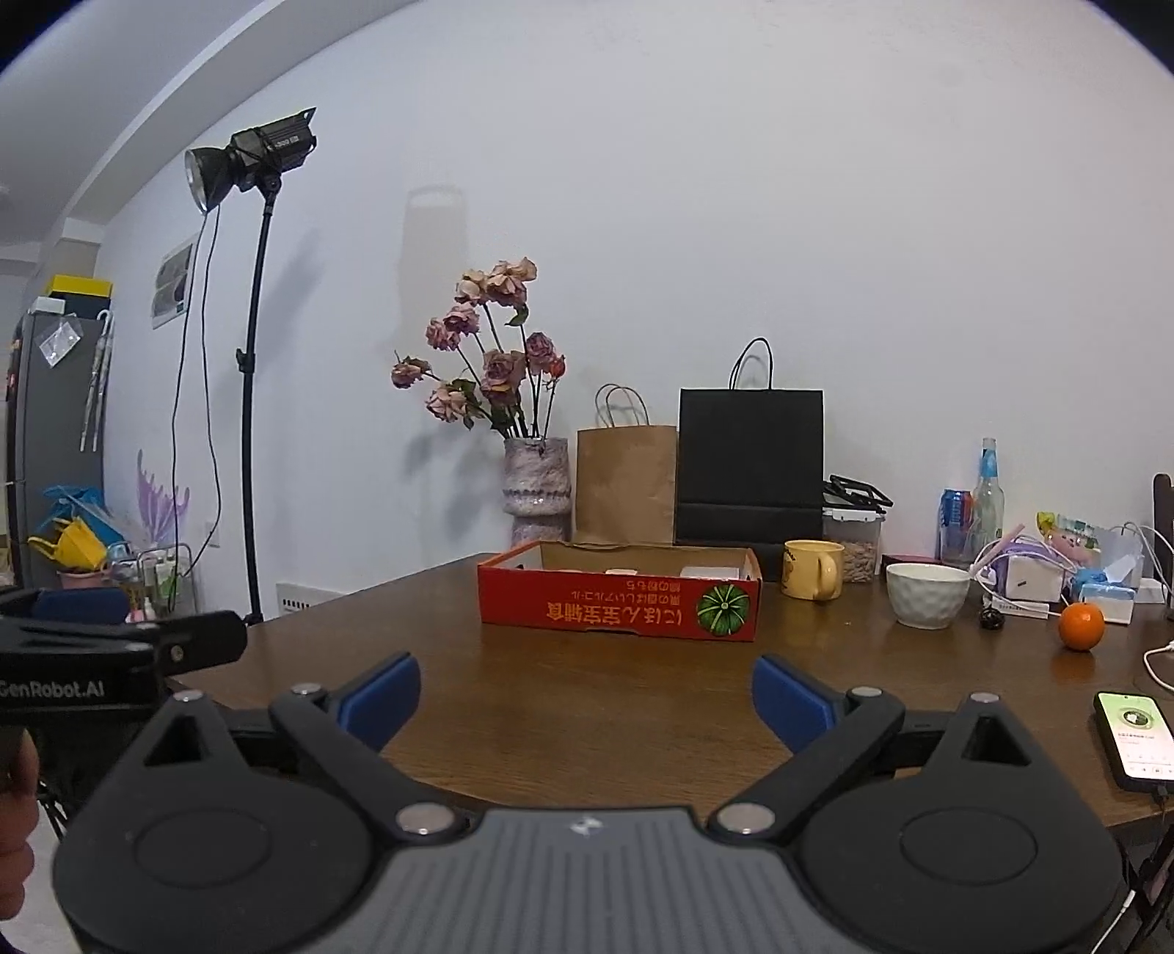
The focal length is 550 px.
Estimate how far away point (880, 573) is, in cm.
90.1
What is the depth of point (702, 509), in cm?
93.2
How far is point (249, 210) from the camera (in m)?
1.406
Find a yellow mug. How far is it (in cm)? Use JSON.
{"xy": [813, 564], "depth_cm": 74.8}
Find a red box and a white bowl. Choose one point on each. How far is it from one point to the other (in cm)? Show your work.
Red box: at (536, 584), depth ≈ 62.4 cm
White bowl: at (927, 594), depth ≈ 56.9 cm
Offset across the image ≈ 47.1 cm
Depth offset = 62.4 - 56.9 = 5.5 cm
Total distance = sqrt(offset across the image^2 + depth offset^2) = sqrt(47.1^2 + 5.5^2) = 47.4 cm
